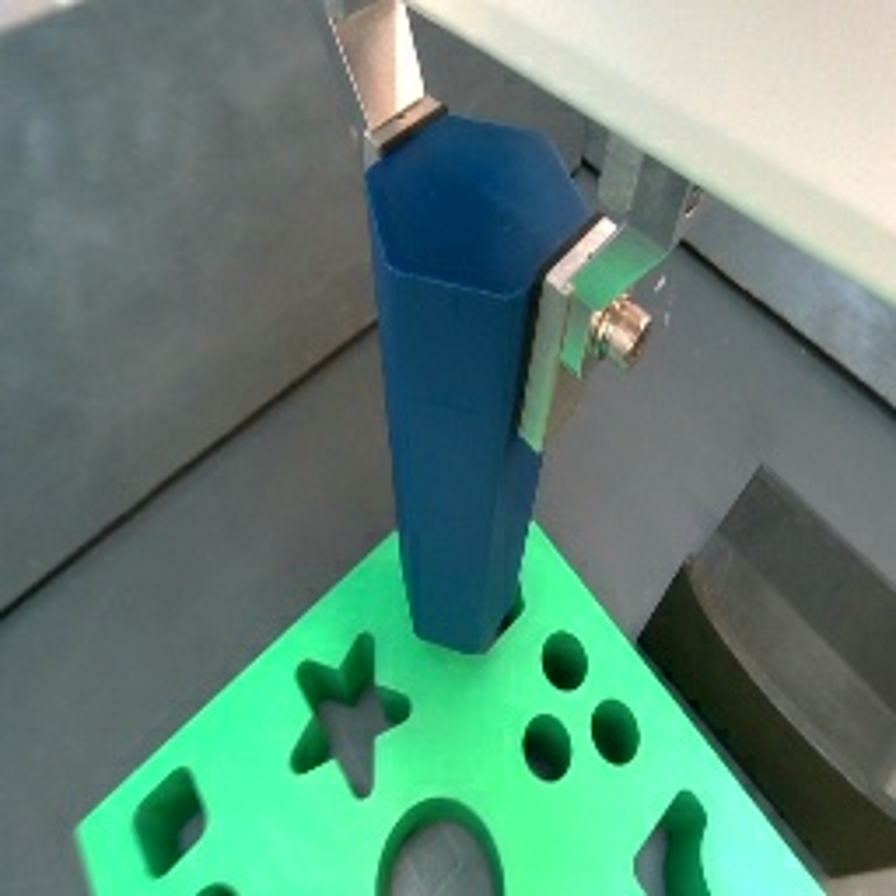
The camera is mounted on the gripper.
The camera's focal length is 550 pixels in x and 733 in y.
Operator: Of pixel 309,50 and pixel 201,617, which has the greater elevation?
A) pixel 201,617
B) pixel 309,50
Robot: B) pixel 309,50
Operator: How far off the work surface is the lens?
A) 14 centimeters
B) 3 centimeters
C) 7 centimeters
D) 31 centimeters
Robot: D) 31 centimeters
